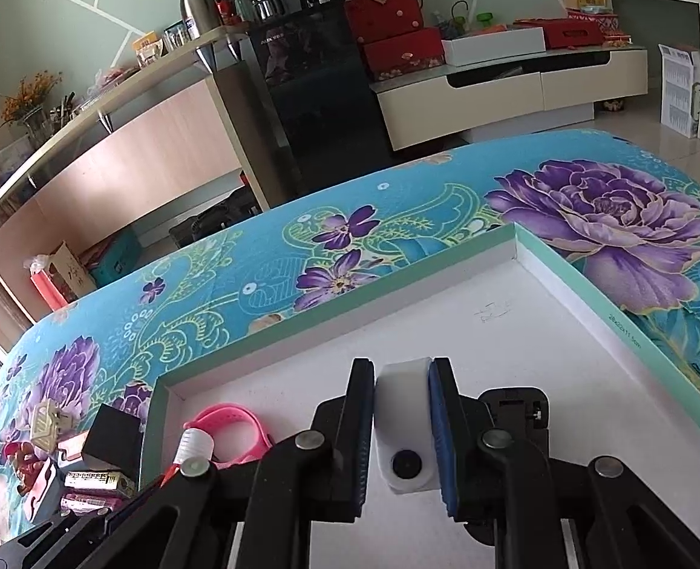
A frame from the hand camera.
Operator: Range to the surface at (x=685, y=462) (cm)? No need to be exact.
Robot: 11 cm
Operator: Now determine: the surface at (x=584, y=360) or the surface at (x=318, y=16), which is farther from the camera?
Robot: The surface at (x=318, y=16)
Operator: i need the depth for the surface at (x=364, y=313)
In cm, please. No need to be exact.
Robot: 25 cm
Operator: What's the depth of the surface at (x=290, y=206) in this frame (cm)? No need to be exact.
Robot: 43 cm
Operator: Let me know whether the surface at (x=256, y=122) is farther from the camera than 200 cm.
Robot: No
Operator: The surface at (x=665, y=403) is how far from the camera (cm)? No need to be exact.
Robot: 13 cm
